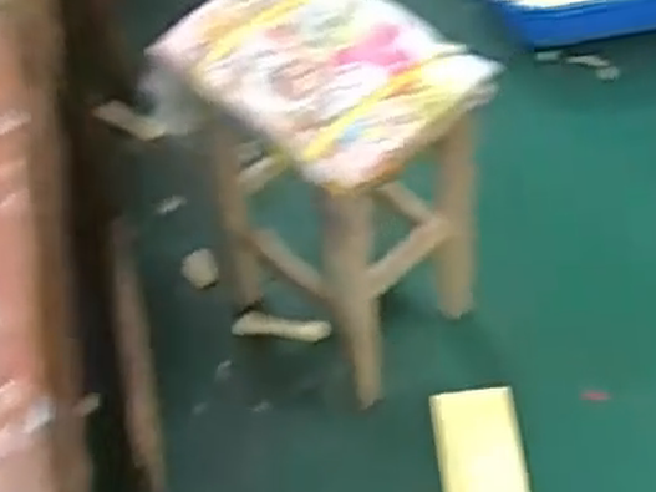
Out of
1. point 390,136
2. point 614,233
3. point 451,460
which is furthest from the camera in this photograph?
point 614,233

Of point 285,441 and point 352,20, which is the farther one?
point 285,441

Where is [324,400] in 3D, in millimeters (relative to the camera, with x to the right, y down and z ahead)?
(-6, 238, 1485)

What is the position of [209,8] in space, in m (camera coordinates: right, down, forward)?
(-0.151, -0.305, 1.260)

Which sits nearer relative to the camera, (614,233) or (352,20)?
(352,20)

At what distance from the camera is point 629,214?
2.253m

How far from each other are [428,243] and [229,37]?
0.412 metres

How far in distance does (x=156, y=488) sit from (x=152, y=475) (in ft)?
0.064

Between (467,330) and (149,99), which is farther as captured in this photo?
(149,99)

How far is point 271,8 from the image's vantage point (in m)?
1.244

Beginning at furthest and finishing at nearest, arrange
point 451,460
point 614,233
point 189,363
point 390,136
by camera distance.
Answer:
point 614,233
point 189,363
point 451,460
point 390,136

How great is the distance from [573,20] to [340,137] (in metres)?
1.082

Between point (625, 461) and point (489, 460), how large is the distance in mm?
1035

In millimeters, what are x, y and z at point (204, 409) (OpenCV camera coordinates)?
(-188, 250, 1483)

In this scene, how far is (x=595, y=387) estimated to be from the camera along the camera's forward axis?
229.9 cm

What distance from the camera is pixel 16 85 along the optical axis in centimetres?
93.3

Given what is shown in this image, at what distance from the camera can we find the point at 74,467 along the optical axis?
28.49 inches

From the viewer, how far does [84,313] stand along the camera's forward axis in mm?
1493

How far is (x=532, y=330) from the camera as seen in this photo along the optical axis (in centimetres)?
228.7

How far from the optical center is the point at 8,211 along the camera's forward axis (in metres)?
0.848

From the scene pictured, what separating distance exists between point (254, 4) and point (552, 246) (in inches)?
48.24

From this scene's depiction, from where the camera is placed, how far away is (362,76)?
1.146 metres

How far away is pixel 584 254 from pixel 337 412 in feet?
3.348
